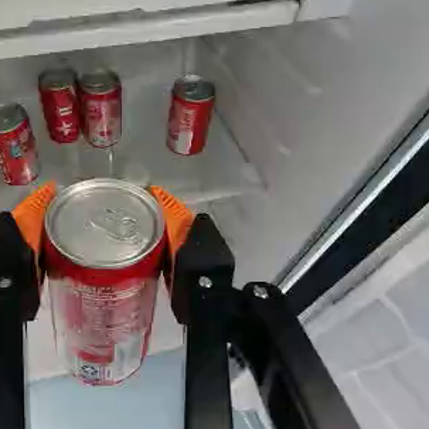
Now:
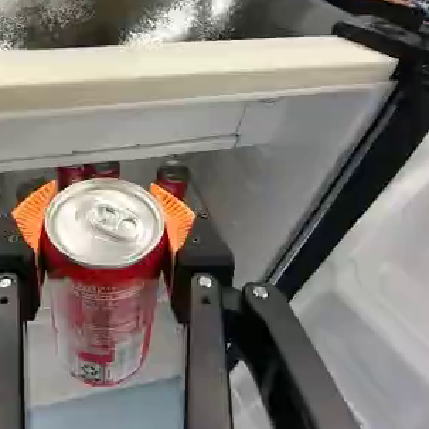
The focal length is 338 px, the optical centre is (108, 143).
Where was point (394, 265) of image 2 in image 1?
out of view
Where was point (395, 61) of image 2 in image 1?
out of view
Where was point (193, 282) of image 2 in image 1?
on the gripper
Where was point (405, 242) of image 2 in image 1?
out of view
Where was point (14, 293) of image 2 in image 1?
on the gripper
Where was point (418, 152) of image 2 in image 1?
out of view
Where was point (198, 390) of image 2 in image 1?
on the gripper
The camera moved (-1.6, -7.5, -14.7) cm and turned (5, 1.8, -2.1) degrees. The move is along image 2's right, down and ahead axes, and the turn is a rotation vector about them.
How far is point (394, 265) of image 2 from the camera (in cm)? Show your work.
Match in image 1: out of view, so can't triangulate
Estimated depth ~ 30.1 cm
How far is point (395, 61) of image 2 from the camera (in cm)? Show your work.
Match in image 1: out of view, so can't triangulate
Estimated depth ~ 27.2 cm
